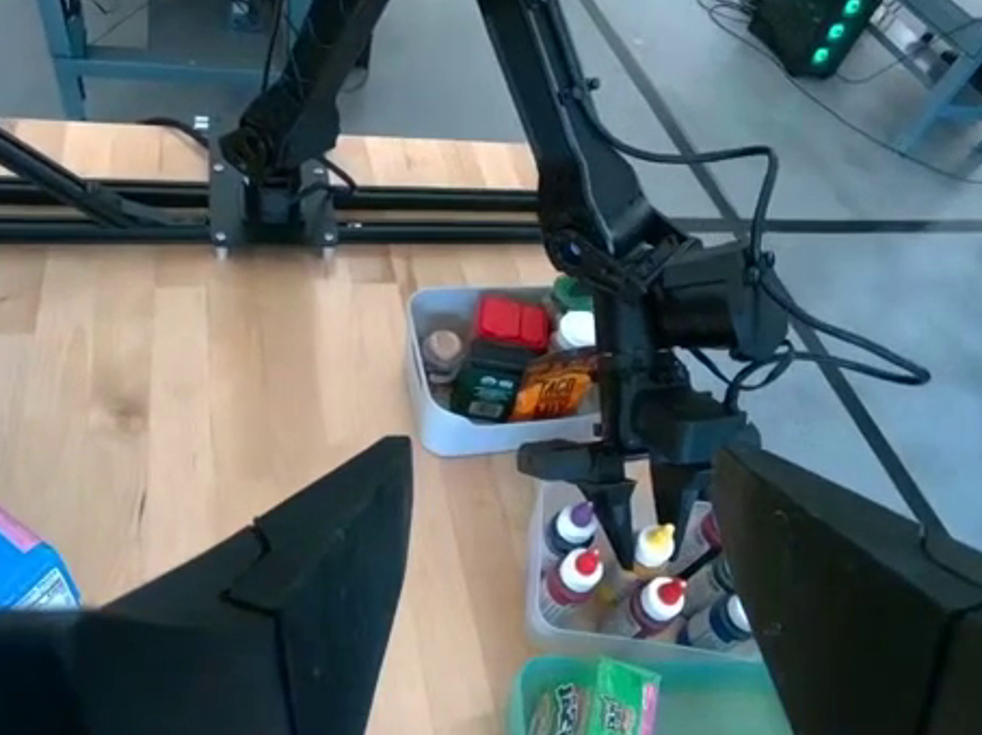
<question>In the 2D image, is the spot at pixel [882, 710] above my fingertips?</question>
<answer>No.</answer>
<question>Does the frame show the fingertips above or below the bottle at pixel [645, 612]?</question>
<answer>In the frame, the fingertips are above the bottle at pixel [645, 612].</answer>
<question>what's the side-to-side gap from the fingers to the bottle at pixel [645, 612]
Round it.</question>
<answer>Something like 9 cm right.</answer>
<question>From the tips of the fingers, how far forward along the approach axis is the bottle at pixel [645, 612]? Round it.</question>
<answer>Approximately 31 cm.</answer>
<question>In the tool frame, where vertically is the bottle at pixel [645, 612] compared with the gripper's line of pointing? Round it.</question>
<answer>Looks like 30 cm down.</answer>
